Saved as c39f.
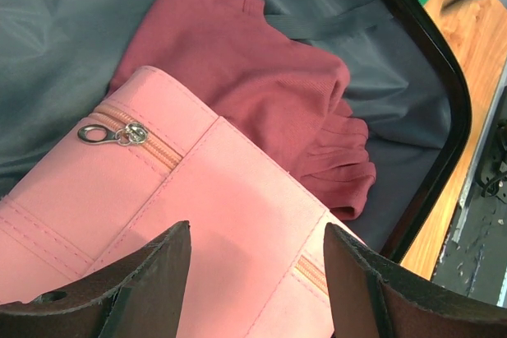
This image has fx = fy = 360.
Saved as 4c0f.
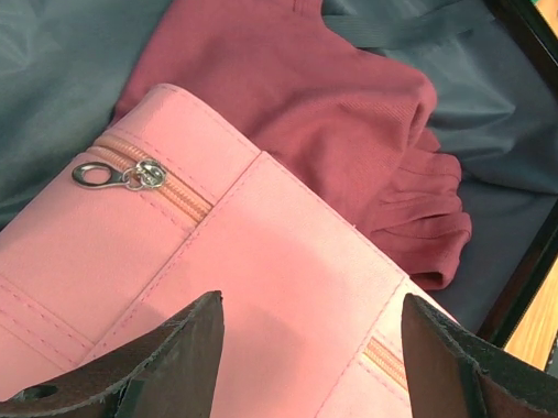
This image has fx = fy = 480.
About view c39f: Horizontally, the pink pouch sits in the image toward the left.
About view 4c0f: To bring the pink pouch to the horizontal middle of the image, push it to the right.
